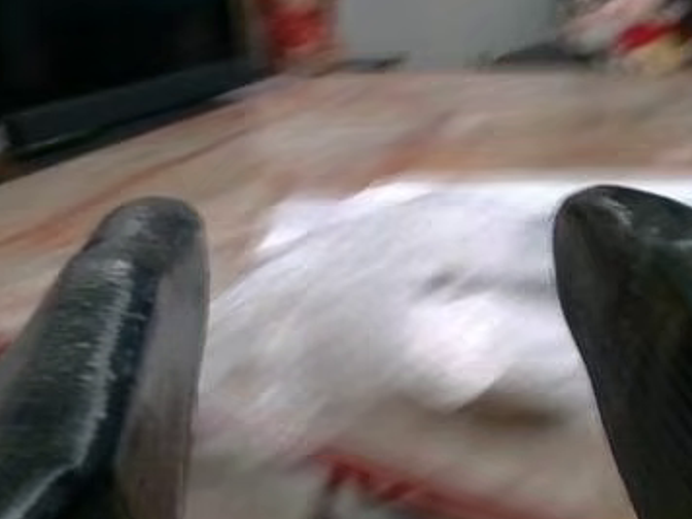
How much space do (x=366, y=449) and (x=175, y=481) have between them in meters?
0.232

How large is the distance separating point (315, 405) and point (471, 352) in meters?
0.068

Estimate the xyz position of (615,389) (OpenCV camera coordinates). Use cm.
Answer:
(2.8, 1.4, 8.4)

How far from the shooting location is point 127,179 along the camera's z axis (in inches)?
29.55

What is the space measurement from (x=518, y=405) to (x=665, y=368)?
0.780 ft

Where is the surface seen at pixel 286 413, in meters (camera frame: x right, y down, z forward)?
(-0.025, 0.062, 0.316)

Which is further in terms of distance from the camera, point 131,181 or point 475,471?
point 131,181

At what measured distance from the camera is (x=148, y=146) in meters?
0.852

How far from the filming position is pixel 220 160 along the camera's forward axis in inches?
30.67

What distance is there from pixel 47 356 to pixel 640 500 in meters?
0.060

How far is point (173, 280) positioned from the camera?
0.075 m

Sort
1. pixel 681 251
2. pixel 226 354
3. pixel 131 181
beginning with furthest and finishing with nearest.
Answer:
pixel 131 181 > pixel 226 354 > pixel 681 251

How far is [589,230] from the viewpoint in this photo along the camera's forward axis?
89 mm

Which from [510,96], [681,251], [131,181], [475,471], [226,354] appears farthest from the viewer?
[510,96]

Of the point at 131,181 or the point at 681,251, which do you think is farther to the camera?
the point at 131,181

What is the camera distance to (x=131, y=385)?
0.059m

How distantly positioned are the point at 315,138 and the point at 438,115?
0.140m

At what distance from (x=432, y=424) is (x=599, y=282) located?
0.223 m

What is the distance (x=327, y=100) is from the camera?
0.967m

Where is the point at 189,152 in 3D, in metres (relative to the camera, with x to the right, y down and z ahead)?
(-0.165, -0.112, 0.814)

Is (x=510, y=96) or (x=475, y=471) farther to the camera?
(x=510, y=96)

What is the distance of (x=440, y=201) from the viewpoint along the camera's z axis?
1.548 feet

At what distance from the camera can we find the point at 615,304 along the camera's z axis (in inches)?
3.24
